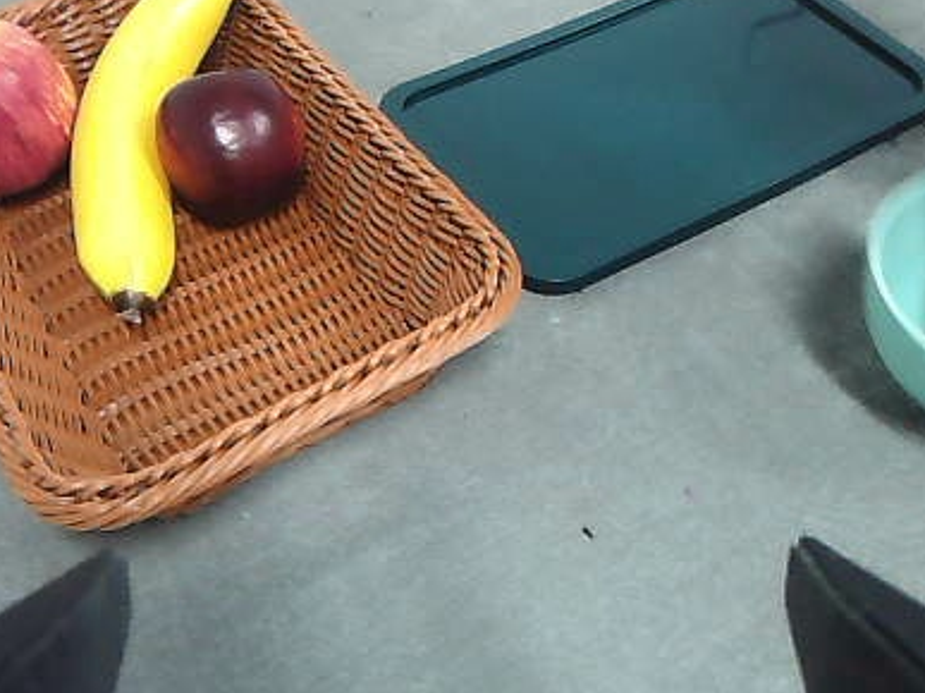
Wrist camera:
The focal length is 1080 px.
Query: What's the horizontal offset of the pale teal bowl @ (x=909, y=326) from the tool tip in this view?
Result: Close to 0.164 m right.
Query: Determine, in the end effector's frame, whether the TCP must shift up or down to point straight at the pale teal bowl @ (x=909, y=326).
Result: It's down.
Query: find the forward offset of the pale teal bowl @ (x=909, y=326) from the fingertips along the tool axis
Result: 0.271 m along the approach axis.
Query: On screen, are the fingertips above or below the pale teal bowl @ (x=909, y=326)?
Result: The fingertips appear below the pale teal bowl @ (x=909, y=326) in the photo.
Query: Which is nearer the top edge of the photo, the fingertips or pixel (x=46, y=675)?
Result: The fingertips are nearer the top of the photo than pixel (x=46, y=675).
